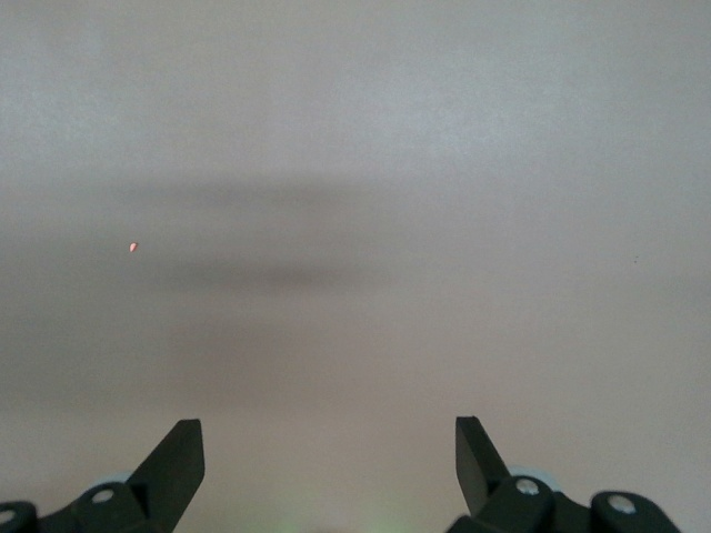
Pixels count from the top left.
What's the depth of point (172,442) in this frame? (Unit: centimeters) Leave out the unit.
12.8
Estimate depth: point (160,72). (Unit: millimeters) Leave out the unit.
509
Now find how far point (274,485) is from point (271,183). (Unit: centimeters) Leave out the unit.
46.1
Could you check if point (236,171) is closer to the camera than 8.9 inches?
no
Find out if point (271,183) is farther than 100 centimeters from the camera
no
